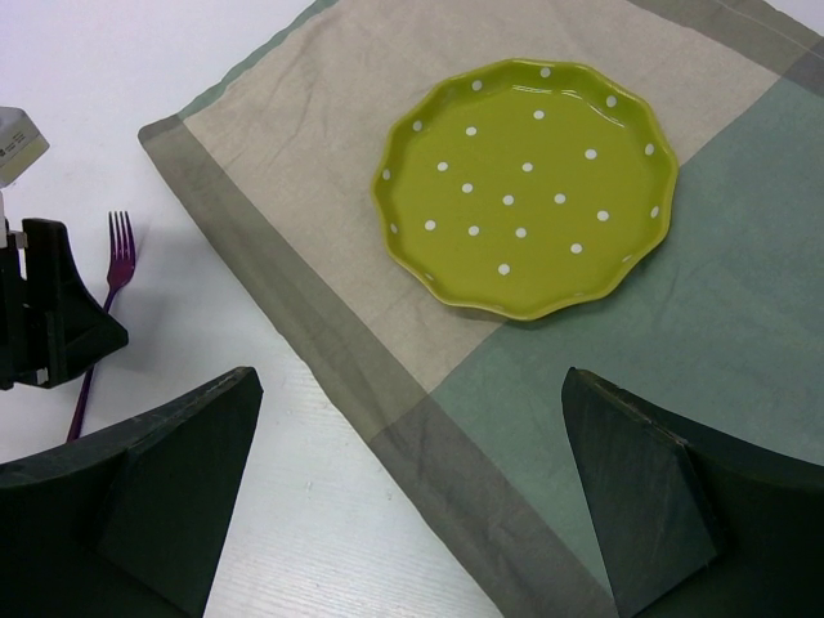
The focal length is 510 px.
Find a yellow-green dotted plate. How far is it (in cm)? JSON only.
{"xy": [524, 187], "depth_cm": 34.3}
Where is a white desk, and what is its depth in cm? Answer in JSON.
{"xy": [322, 516], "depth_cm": 31.0}
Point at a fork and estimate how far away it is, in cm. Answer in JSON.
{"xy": [119, 251], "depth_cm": 40.5}
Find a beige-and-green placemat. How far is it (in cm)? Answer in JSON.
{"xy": [296, 153], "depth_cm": 39.4}
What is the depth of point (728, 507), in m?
0.069
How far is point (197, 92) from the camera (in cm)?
44.3
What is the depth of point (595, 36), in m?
0.373
